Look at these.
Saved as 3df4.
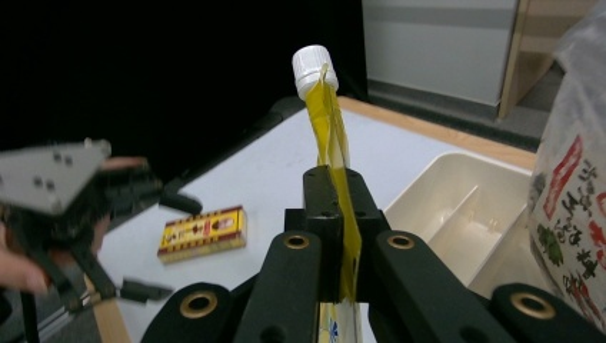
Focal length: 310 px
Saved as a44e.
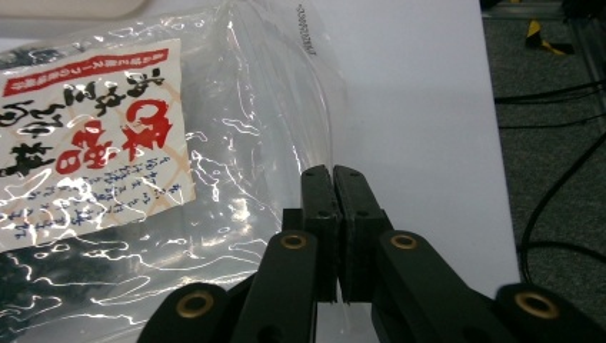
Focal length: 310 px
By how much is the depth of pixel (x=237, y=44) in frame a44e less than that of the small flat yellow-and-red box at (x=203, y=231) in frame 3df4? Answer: 26.2 cm.
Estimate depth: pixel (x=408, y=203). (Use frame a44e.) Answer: 12.6 cm.
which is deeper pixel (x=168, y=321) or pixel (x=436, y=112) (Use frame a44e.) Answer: Pixel (x=436, y=112).
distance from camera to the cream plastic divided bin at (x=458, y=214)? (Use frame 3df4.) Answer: 32.4 cm.
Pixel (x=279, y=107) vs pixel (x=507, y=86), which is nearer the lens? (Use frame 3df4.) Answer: Pixel (x=507, y=86).
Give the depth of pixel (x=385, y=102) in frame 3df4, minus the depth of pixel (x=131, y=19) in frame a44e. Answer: 154.0 cm.
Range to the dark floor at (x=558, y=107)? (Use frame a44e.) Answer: 90.0 cm.
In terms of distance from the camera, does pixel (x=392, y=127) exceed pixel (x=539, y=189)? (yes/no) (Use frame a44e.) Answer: No.
